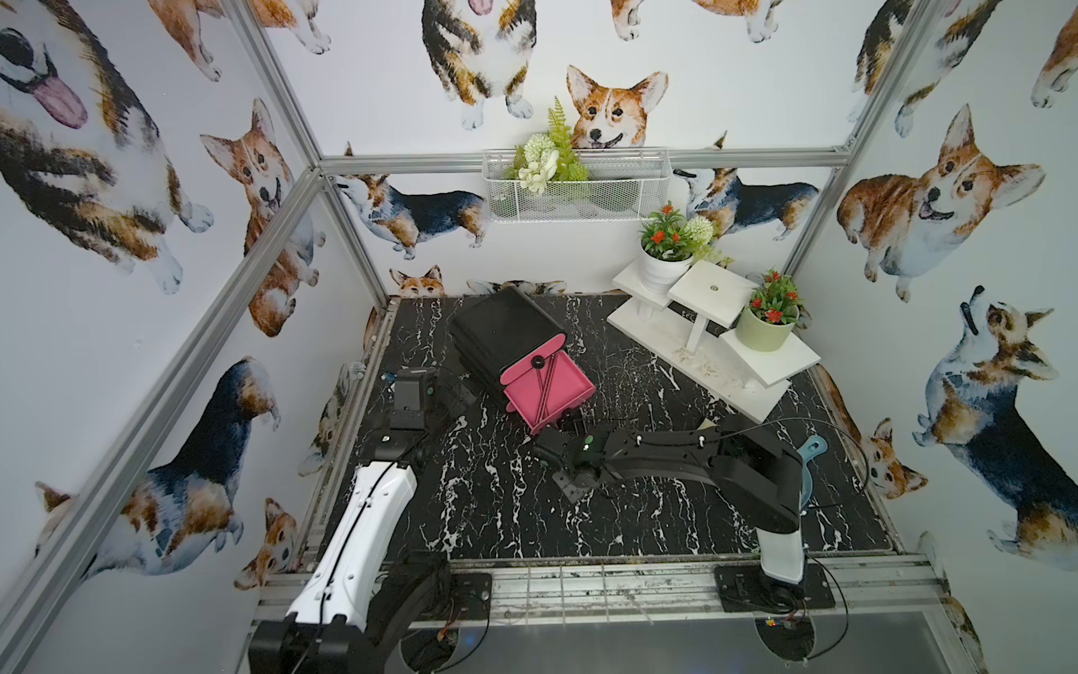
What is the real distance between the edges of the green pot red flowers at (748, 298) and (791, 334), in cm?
10.8
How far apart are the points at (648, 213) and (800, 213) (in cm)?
45.9
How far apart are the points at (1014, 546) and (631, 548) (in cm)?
58.7
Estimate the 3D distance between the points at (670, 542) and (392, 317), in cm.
92.9
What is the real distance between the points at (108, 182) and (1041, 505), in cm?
130.8
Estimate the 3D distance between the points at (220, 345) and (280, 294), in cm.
20.8
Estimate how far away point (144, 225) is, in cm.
54.7
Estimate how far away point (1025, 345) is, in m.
0.619
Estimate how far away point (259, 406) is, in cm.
75.3
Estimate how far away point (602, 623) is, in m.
0.740
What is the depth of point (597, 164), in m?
0.932
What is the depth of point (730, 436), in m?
0.530
